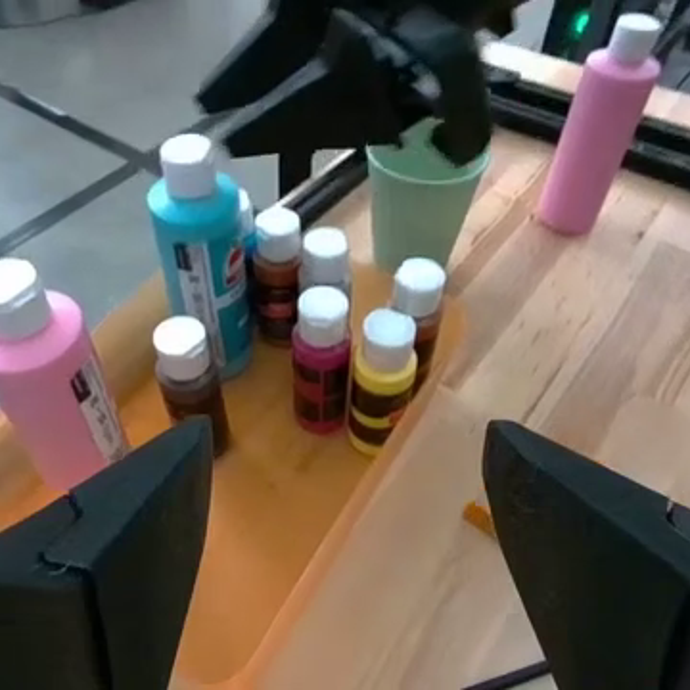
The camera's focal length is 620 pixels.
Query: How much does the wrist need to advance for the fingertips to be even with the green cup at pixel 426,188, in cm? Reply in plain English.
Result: Counting only the direction the gripper points, the green cup at pixel 426,188 is ahead of the jaw tips by 31.0 centimetres.
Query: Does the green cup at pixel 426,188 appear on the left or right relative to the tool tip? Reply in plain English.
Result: In the photo, the green cup at pixel 426,188 is found to the right of the gripper.
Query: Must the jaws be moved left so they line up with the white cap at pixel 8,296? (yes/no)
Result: Yes
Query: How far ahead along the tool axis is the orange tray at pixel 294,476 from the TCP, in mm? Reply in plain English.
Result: Ignoring sideways offset, the orange tray at pixel 294,476 is ahead of the fingertips along the tool axis by 228 millimetres.
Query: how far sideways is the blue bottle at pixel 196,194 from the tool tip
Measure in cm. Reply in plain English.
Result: The lateral shift required before the jaws line up with the blue bottle at pixel 196,194 is 6.2 centimetres left.
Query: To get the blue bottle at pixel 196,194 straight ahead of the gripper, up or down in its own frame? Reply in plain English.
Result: To aim directly at the blue bottle at pixel 196,194, the end effector must shift, in its own frame, up.
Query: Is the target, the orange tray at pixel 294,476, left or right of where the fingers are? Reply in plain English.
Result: Relative to my fingers, the orange tray at pixel 294,476 is on my left.
